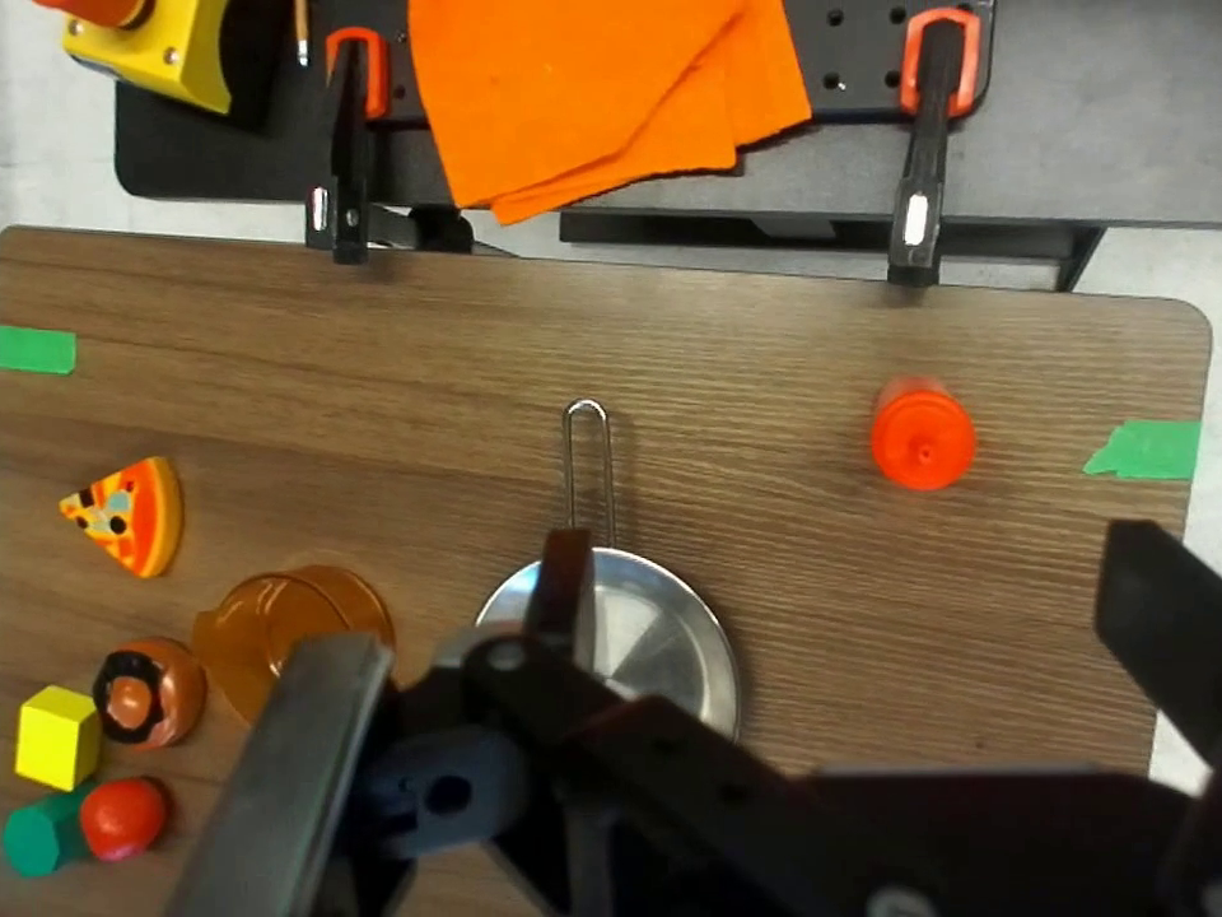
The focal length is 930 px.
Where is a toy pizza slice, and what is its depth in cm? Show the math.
Position in the image: (126, 507)
Edge pixels: (109, 475), (158, 573)
Size in pixels = √((158 − 109)² + (573 − 475)²) = 110 px
Real size ≈ 5.8 cm
Distance from the camera = focal length × real size / size in pixels = 930 × 5.8 / 110 = 49.0 cm
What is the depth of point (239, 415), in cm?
49.6
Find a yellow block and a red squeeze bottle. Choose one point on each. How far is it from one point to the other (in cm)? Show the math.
Yellow block: at (57, 727), depth ≈ 51.4 cm
Red squeeze bottle: at (923, 437), depth ≈ 32.0 cm
Difference in the image plane ≈ 45.3 cm
Depth difference = 51.4 − 32.0 = 19.4 cm
Total distance = √(difference in the image plane² + depth difference²) = √(45.3² + 19.4²) = 49.3 cm
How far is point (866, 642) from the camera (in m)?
0.42
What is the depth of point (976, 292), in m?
0.40
